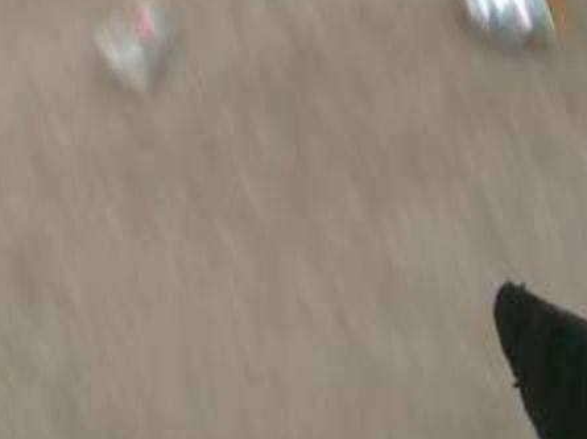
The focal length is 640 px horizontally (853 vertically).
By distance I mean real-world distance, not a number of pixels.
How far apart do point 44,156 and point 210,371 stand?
25.1 centimetres

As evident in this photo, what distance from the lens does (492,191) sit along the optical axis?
592 mm

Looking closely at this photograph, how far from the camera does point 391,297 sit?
540mm

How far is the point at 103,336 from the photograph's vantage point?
51.3 centimetres

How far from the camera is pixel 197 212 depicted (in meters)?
0.576

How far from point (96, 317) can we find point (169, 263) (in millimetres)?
73

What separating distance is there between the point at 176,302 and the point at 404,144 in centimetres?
24.1

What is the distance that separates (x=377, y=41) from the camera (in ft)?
2.231

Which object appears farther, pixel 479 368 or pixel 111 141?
pixel 111 141

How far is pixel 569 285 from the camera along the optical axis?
0.550m

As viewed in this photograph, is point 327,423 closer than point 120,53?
Yes

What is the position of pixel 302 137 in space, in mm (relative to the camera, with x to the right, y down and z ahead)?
(6, -57, 619)

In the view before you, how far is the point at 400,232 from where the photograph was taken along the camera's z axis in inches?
22.48

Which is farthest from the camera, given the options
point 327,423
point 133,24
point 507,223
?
point 133,24

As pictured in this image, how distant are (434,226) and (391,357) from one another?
10.7cm

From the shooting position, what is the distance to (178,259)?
0.552 m

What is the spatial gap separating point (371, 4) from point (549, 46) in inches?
6.85

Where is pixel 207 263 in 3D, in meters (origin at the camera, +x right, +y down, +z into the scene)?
(-0.076, 0.029, 0.550)

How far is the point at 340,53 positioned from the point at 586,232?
10.13 inches

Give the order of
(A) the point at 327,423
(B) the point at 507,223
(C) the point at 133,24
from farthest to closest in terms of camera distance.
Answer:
(C) the point at 133,24, (B) the point at 507,223, (A) the point at 327,423

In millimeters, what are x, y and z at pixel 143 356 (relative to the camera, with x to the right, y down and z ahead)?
(-125, 85, 506)

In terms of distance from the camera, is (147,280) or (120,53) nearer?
(147,280)

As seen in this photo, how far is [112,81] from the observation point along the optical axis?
2.147ft
